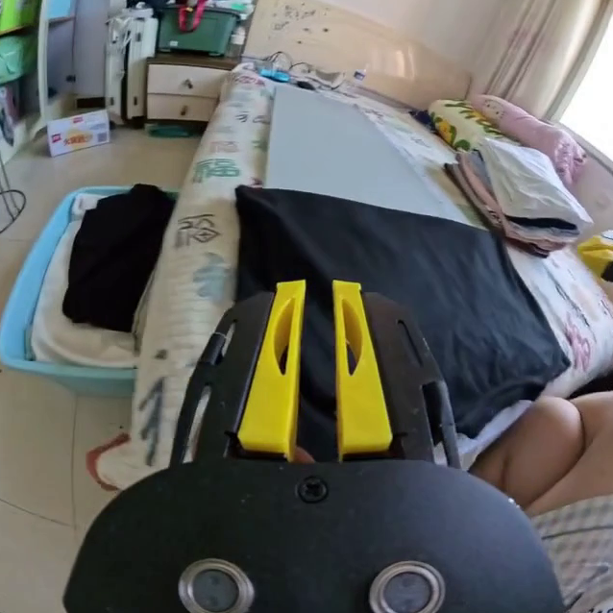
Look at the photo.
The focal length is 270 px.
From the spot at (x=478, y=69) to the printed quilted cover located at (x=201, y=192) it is 2535 mm.
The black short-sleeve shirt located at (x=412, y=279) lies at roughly 327 mm from the camera.
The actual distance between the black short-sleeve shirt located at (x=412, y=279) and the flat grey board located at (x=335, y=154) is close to 386 mm.
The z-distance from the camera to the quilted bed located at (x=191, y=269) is 272 mm.
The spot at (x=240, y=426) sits 68 mm from the camera.
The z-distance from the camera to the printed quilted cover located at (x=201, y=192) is 358 mm.
